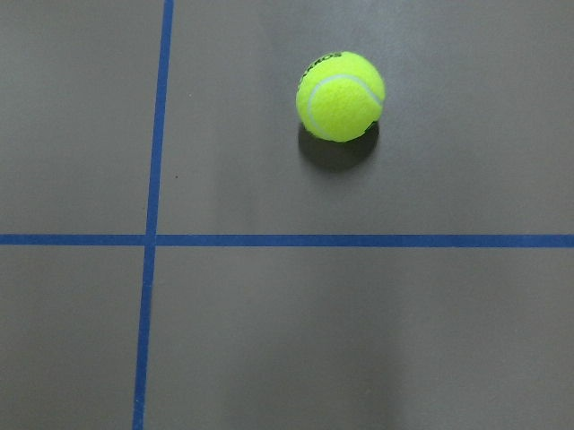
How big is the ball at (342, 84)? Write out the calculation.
Real size ~ 6.5 cm
Edge pixels: (332, 140), (349, 52)
Apparent size = sqrt((349 - 332)**2 + (140 - 52)**2) = 90 px
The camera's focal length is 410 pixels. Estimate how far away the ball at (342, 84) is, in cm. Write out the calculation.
Depth = focal length * real size / apparent size = 410 * 6.5 / 90 = 29.6 cm
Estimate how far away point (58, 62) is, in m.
0.41
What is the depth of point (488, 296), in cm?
31.8
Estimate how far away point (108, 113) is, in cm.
39.3
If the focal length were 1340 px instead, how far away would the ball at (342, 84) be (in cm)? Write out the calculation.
Depth = focal length * real size / apparent size = 1340 * 6.5 / 90 = 96.8 cm
